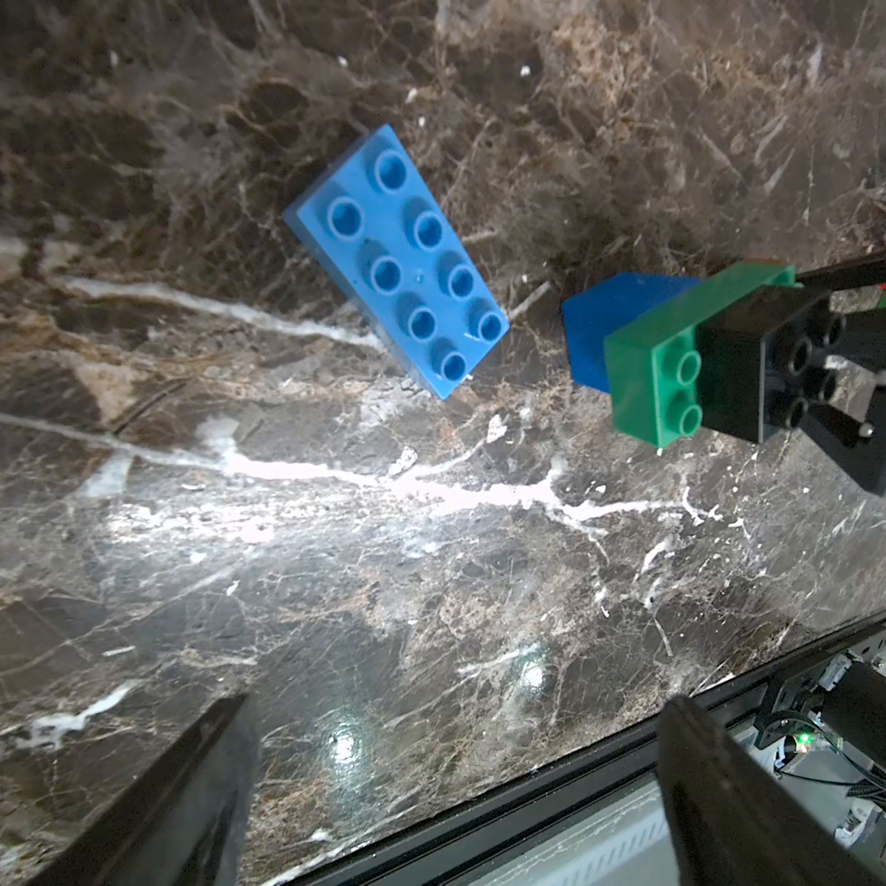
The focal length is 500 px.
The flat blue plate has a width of 0.032 meters.
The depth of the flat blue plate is 0.134 meters.
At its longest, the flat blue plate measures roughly 0.064 meters.
